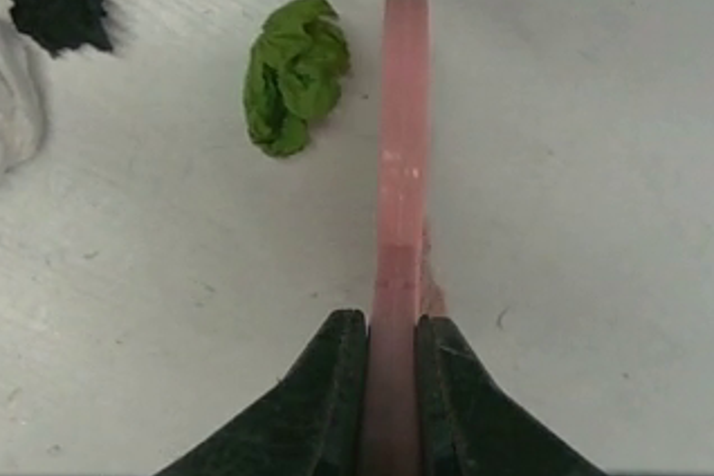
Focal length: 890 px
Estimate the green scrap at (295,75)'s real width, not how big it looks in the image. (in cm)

The green scrap at (295,75): about 2.8cm.

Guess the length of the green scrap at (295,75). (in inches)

I'd guess 1.8in.

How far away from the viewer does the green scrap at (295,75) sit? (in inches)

Roughly 9.8in from the viewpoint.

